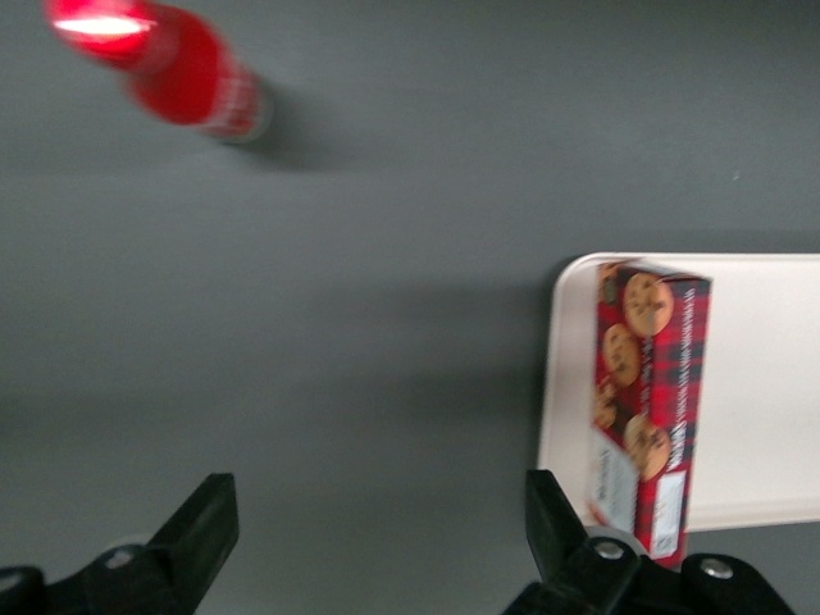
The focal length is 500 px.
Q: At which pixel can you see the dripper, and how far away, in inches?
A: Not in the image
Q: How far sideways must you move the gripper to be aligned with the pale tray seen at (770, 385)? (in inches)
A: Right: 13.3 in
